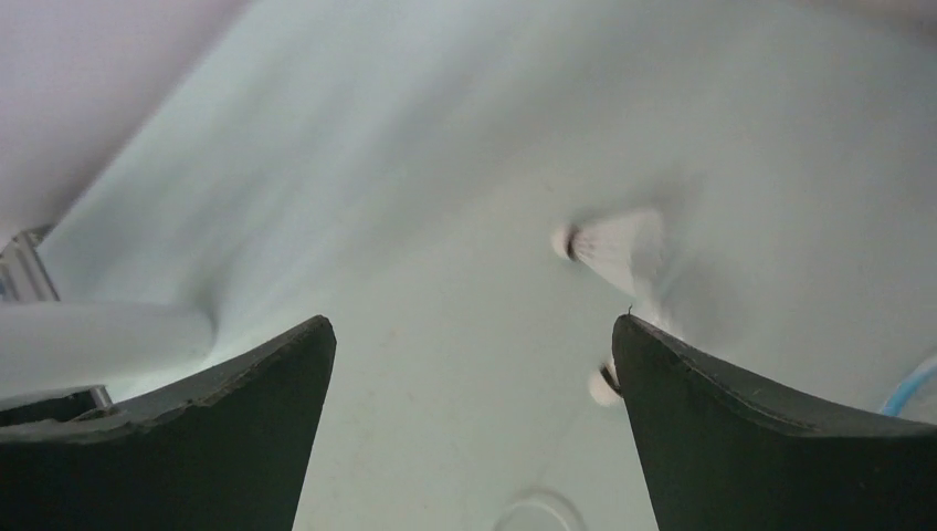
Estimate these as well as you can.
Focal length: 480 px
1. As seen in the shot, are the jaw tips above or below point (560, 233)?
below
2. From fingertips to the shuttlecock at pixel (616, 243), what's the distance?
~21.4 centimeters
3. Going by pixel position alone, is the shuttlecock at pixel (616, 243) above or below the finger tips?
above
